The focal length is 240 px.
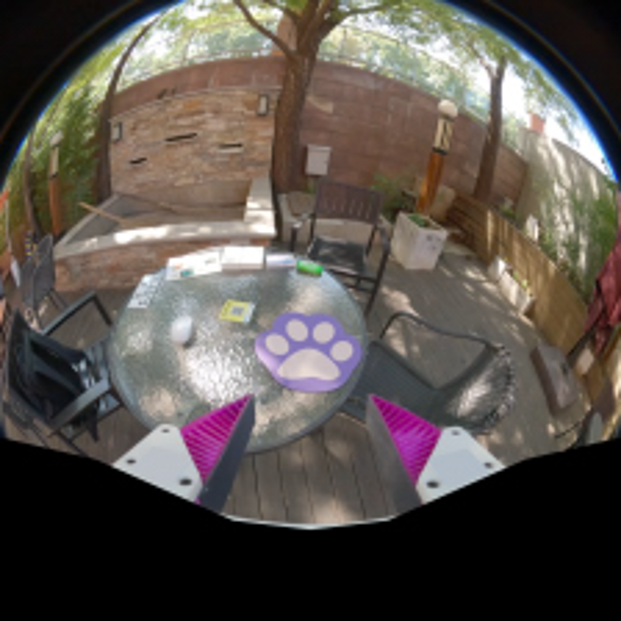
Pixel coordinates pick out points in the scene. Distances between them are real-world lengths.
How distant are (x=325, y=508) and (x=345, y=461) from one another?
0.910 feet

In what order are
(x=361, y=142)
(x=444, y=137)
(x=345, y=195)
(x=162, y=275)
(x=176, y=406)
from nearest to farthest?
(x=176, y=406)
(x=162, y=275)
(x=345, y=195)
(x=444, y=137)
(x=361, y=142)

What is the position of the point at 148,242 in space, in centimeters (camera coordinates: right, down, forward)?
(-124.3, -51.3, 149.4)

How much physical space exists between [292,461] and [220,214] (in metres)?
2.92

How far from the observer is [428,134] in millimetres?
2896

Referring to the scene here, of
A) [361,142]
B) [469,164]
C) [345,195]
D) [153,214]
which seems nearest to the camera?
[345,195]

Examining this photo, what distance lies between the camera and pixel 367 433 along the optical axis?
114.7cm

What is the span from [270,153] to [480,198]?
344.5cm

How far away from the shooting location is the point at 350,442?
3.635ft

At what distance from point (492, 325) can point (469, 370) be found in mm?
1733

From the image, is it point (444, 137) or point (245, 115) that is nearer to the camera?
point (444, 137)

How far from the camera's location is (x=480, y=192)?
2.96 meters

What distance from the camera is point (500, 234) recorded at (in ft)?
8.63

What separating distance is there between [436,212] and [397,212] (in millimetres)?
921

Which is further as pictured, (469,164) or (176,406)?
(469,164)

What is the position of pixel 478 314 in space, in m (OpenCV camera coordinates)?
(1.747, 0.052, 2.093)

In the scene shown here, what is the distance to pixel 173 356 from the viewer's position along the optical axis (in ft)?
1.78

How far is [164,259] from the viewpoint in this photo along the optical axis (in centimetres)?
163.3

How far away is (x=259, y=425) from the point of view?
45.8 cm

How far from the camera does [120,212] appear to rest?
8.640 feet

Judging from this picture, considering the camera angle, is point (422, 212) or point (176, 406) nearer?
point (176, 406)

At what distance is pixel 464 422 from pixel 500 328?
2082 millimetres

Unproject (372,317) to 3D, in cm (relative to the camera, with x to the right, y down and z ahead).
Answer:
(48.7, 6.0, 187.0)
